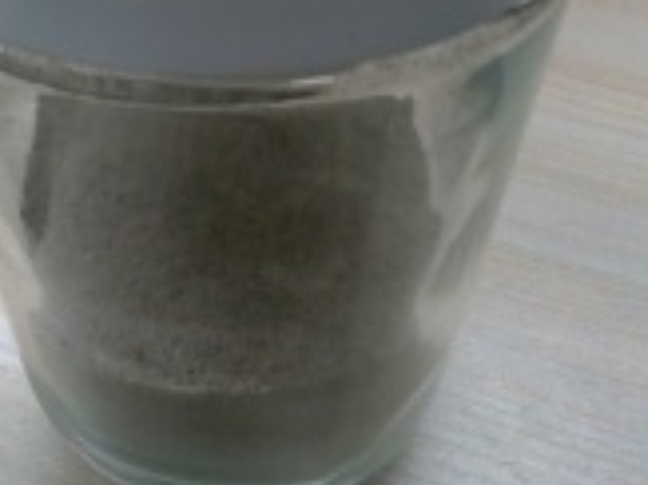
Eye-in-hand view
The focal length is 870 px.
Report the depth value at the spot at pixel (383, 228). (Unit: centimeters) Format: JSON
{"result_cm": 8.3}
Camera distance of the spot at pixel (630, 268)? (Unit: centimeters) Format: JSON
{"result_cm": 16.0}
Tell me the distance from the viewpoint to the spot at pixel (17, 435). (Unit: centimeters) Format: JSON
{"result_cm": 13.1}
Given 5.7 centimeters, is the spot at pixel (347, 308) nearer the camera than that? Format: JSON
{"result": false}
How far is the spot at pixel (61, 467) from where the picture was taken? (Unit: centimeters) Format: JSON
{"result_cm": 12.9}
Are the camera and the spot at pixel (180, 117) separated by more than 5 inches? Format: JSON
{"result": false}
